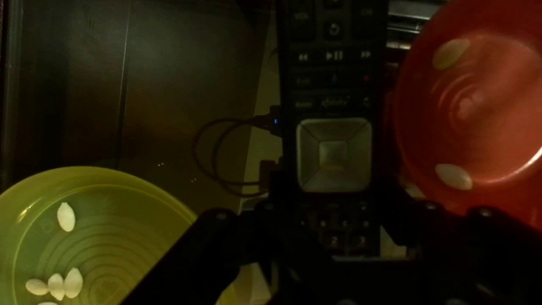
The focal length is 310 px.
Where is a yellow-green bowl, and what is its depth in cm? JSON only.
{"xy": [136, 211], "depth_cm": 20.0}
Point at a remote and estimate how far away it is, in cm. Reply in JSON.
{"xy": [334, 154], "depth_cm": 14.2}
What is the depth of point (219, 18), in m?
0.272
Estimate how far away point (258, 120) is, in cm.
27.8
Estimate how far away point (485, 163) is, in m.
0.172
